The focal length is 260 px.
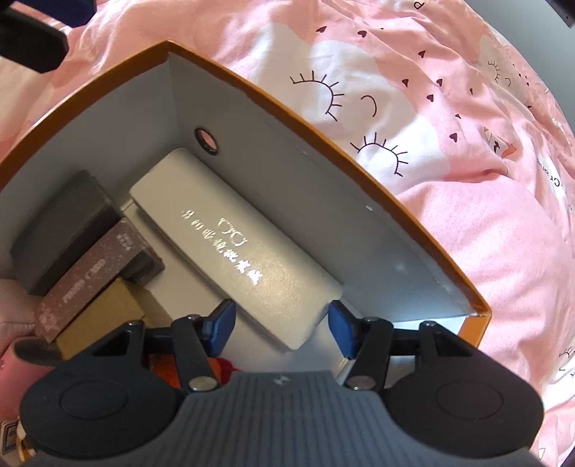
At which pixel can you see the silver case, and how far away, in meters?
(243, 250), 0.169 meters

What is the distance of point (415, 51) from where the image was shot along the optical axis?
11.50 inches

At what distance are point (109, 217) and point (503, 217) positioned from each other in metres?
0.30

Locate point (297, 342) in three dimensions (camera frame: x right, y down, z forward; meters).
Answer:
(0.009, 0.062, 0.157)

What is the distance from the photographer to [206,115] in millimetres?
138

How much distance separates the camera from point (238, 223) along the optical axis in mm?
174

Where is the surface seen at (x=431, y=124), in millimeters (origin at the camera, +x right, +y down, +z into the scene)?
(160, -127, 239)

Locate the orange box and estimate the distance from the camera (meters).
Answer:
(336, 152), 0.097 meters

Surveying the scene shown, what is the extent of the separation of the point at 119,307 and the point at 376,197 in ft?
0.43

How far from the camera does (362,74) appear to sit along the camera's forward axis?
0.23 meters

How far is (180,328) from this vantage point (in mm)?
87

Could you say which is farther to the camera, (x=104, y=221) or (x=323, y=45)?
(x=323, y=45)

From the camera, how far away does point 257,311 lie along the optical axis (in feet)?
0.52

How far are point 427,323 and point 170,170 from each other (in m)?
0.18

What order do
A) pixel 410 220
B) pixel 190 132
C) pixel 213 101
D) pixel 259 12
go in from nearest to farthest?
1. pixel 410 220
2. pixel 213 101
3. pixel 190 132
4. pixel 259 12

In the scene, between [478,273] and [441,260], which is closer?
[441,260]

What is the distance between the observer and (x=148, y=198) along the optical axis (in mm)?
168

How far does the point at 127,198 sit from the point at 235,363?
0.15 m

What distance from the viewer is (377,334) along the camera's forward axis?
84 mm
